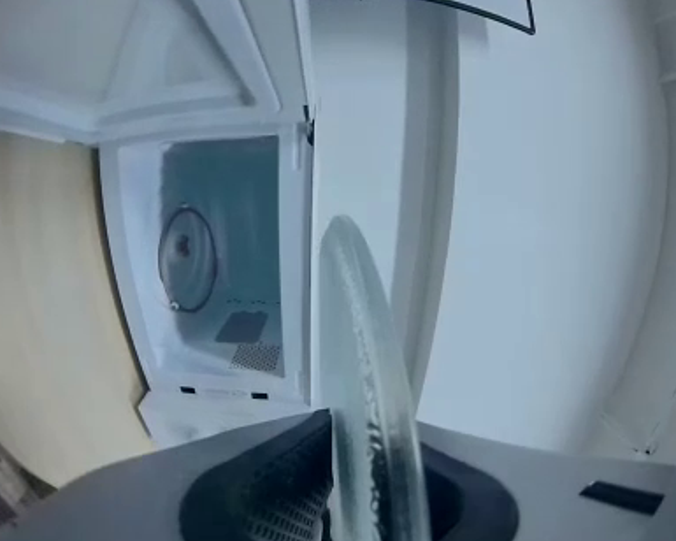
1. Give the depth of the point at (327, 86) relative to the camera. Roughly is fine.
around 919 mm
2. Estimate the distance from the camera to the point at (409, 208). Roughly is fine.
around 1032 mm
3. Which of the point at (213, 283) and the point at (534, 211) is at the front, depth-wise?
the point at (213, 283)
4. the depth at the point at (552, 185)? Roughly is fine.
around 894 mm
5. Is it more than 1700 mm from the camera to the point at (550, 92)?
no
6. the depth at the point at (474, 267)? Roughly is fine.
around 948 mm
